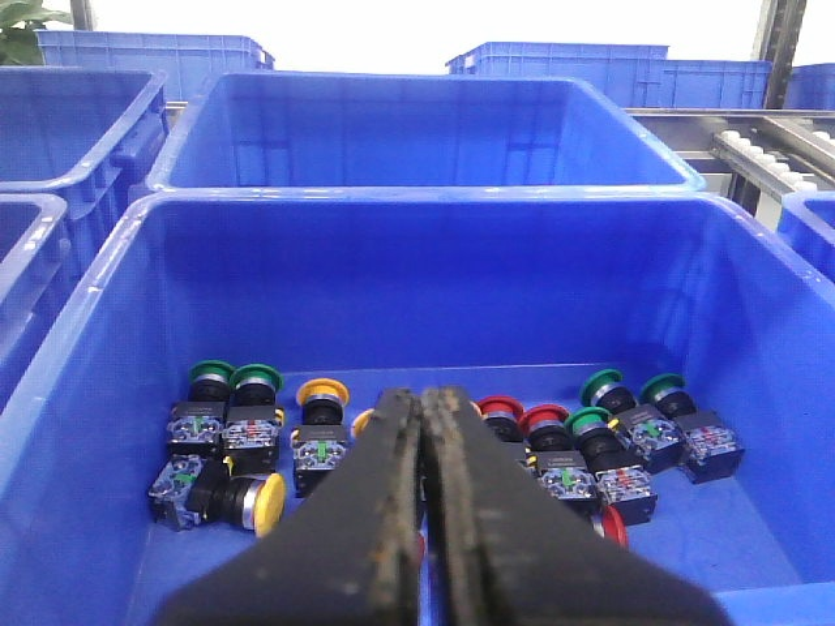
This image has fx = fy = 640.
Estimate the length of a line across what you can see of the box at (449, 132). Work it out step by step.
Actual span: about 43.9 cm
Edges: (174, 130), (653, 135)
Span in pixels = sqrt((653 - 174)^2 + (135 - 130)^2) = 479 px
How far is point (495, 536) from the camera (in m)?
0.073
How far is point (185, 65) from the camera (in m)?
1.306
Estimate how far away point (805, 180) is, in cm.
102.0
